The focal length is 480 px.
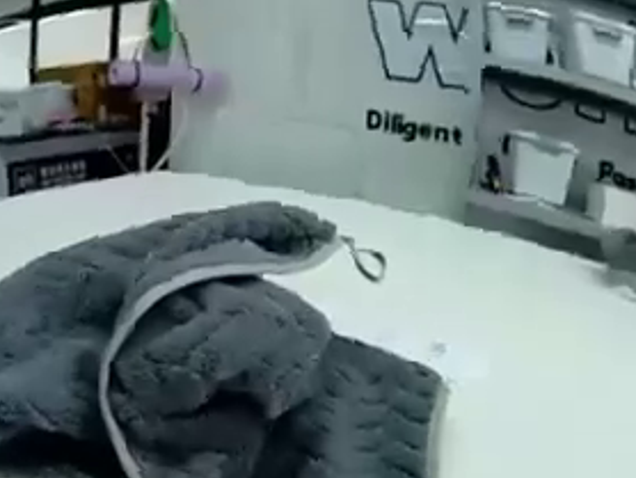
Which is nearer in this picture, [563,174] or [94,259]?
[94,259]

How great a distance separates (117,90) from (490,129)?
2009 mm

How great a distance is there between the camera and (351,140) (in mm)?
2567

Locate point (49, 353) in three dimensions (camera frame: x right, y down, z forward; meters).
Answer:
(-0.126, 0.053, 0.198)

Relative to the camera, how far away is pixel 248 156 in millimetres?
2707

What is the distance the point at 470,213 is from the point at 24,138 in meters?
2.177

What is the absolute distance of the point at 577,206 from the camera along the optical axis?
206.9 cm

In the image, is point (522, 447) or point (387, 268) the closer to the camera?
point (522, 447)

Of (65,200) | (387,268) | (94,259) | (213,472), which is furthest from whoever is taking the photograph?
(65,200)

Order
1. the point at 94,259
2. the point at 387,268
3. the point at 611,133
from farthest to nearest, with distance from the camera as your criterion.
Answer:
1. the point at 611,133
2. the point at 387,268
3. the point at 94,259

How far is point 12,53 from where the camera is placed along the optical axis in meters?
3.653

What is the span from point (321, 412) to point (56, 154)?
7.292 feet

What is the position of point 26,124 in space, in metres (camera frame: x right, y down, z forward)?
(-1.340, -0.584, 1.940)

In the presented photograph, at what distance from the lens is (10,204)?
660 mm

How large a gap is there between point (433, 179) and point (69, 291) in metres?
2.432

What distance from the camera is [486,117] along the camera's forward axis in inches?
92.78

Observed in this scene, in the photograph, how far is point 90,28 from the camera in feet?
11.107

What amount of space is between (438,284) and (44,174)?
2046 millimetres

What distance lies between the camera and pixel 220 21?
2562 millimetres

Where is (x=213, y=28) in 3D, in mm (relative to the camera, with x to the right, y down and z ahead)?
(-544, -1234, 2572)

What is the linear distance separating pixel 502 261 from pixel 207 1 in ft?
8.197

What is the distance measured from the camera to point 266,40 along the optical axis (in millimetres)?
2547

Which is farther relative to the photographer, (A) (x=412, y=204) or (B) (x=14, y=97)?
(A) (x=412, y=204)
